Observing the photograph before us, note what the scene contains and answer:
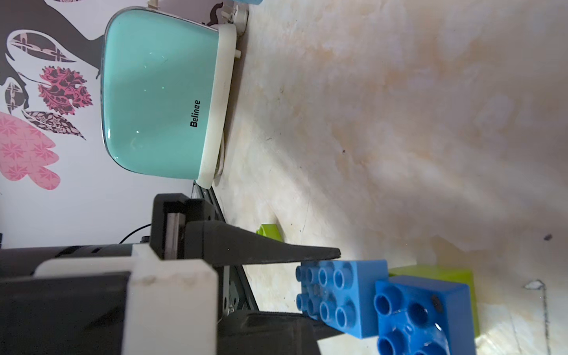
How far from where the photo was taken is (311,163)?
0.869 ft

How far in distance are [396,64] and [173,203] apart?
0.550 feet

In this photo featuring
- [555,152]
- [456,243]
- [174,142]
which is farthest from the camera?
[174,142]

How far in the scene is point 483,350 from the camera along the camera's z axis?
0.409 feet

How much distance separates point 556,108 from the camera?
0.110m

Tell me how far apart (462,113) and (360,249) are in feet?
0.359

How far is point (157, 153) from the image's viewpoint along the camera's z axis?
473 mm

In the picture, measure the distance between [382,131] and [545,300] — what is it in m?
0.123

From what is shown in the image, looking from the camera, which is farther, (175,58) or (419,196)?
(175,58)

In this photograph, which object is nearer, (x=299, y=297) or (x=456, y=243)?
(x=456, y=243)

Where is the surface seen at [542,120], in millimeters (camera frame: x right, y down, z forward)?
(116, -24, 113)

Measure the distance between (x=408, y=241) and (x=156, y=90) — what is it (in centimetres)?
42.0

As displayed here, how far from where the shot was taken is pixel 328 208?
9.33 inches

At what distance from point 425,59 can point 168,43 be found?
0.378 meters

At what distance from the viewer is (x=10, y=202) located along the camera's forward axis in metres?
0.586

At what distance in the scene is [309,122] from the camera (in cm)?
27.2

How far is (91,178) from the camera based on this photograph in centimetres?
62.5

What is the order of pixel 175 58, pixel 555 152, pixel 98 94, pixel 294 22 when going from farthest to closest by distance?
pixel 98 94
pixel 175 58
pixel 294 22
pixel 555 152

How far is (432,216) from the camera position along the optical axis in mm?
153

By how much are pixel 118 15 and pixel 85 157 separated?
0.338m

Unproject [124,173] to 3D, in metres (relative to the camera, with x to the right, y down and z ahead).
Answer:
(-0.375, -0.008, 0.648)

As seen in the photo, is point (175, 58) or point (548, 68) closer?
point (548, 68)

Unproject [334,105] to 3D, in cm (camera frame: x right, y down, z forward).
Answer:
(4.6, -6.0, 24.1)
